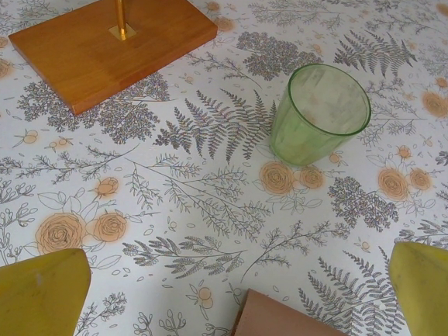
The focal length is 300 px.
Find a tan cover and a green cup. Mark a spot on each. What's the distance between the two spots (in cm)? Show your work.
Tan cover: pixel (262, 316), depth ≈ 24.7 cm
Green cup: pixel (324, 107), depth ≈ 33.1 cm
Difference across the image ≈ 19.9 cm
Depth difference = 33.1 − 24.7 = 8.4 cm
Straight-line distance = √(difference across the image² + depth difference²) = √(19.9² + 8.4²) = 21.6 cm
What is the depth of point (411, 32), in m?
0.52
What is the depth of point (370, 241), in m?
0.32
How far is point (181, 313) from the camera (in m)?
0.26
